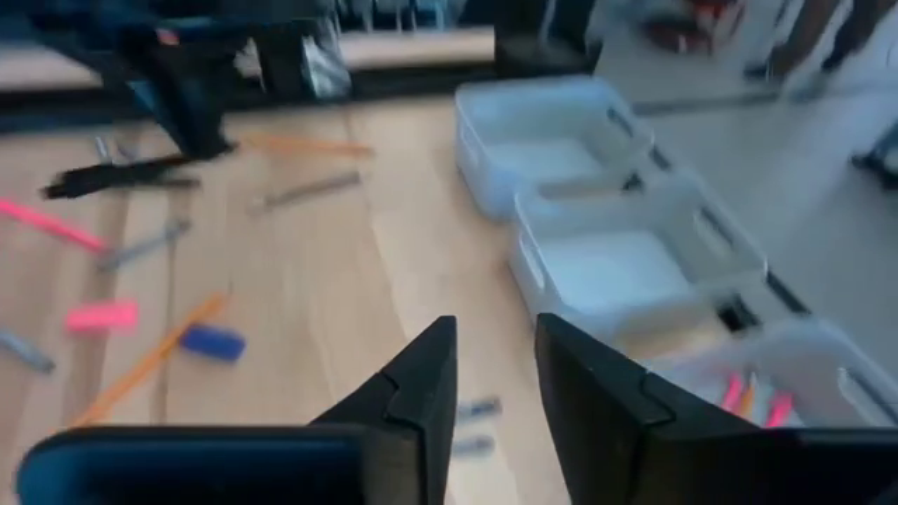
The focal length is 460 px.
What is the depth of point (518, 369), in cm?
38.6
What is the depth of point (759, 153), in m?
2.15
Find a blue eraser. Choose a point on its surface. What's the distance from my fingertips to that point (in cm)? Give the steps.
Where the fingertips would meet: pixel (494, 332), depth ≈ 10.9 cm
Blue eraser: pixel (211, 341), depth ≈ 37.2 cm
Forward = object depth - fingertip depth = 37.2 - 10.9 = 26.3 cm
Right of the fingertips ≈ -20.8 cm
Down from the fingertips ≈ 5.3 cm
Distance = sqrt(forward^2 + right^2 + down^2) = sqrt(26.3^2 + (-20.8)^2 + 5.3^2) = 33.9 cm
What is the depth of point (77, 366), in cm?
34.9
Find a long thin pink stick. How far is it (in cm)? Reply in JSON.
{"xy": [17, 211], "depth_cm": 43.9}
